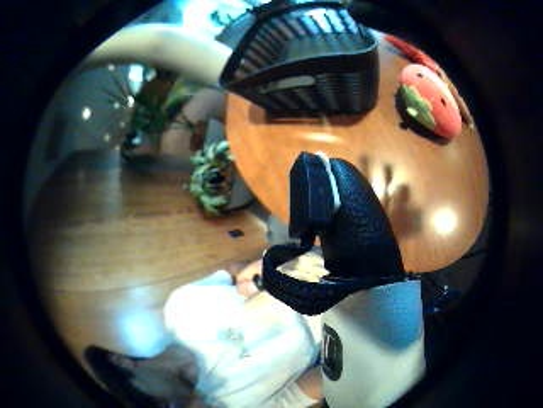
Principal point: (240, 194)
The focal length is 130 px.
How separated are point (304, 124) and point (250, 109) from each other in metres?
0.188

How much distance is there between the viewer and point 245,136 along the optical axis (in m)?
0.369

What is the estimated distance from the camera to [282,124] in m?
0.280

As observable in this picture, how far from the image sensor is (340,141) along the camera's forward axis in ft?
0.636

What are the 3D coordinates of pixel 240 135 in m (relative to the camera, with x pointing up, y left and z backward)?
(0.185, 0.003, -0.384)

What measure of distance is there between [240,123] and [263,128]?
0.104 meters

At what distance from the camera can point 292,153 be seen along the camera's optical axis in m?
0.265

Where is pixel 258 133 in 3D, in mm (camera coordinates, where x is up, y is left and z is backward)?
(166, -48, -332)

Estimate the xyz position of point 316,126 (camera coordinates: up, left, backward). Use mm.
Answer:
(139, -153, -225)

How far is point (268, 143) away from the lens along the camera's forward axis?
12.16 inches

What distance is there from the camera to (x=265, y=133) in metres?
0.316

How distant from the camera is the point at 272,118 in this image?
0.982 feet

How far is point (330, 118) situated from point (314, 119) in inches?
1.28

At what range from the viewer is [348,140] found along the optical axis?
7.17 inches

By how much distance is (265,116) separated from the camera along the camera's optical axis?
31.5cm
